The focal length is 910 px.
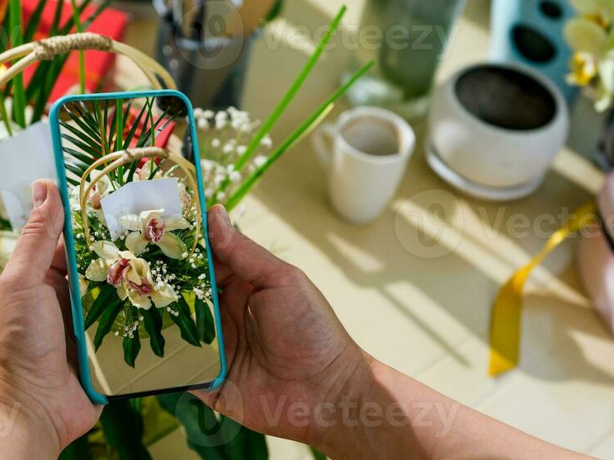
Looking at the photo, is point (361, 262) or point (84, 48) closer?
point (84, 48)

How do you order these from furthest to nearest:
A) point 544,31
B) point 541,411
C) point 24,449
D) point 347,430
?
point 544,31
point 541,411
point 347,430
point 24,449

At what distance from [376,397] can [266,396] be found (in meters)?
0.08

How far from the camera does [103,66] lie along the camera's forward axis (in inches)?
37.2

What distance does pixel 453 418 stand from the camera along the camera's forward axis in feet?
2.11

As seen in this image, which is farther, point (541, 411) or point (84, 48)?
point (541, 411)

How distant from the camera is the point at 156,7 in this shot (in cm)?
93

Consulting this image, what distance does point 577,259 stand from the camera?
993 millimetres

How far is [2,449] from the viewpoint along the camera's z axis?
0.53 meters

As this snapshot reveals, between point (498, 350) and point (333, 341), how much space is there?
0.28 metres

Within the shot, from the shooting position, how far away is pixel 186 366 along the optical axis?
622 millimetres

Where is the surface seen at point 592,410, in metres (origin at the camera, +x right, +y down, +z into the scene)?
(0.27, 0.17, 0.87)

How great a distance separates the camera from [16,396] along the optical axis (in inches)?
22.5

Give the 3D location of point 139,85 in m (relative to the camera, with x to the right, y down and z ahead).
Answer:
(-0.18, -0.16, 0.99)

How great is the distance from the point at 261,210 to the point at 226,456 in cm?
33

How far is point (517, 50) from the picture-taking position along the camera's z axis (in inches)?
43.8

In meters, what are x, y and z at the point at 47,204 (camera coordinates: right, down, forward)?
(-0.17, -0.02, 0.59)

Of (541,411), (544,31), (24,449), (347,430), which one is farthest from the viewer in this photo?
(544,31)

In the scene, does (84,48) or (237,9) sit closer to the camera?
(84,48)

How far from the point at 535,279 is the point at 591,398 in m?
0.15

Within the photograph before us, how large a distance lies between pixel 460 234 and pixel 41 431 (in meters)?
0.56

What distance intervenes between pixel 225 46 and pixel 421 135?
283mm

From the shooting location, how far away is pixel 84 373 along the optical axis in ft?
1.98
